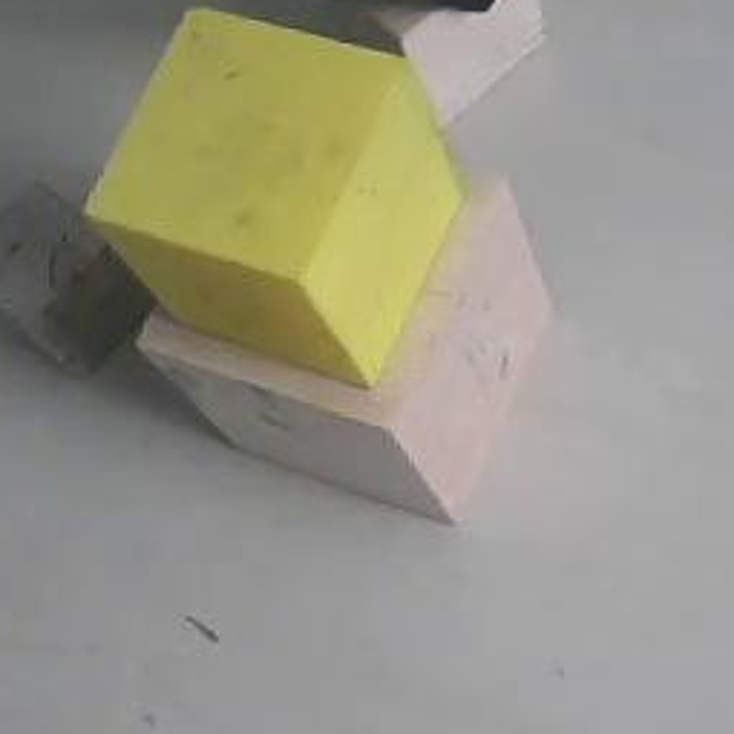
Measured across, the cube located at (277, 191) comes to 0.081 m.
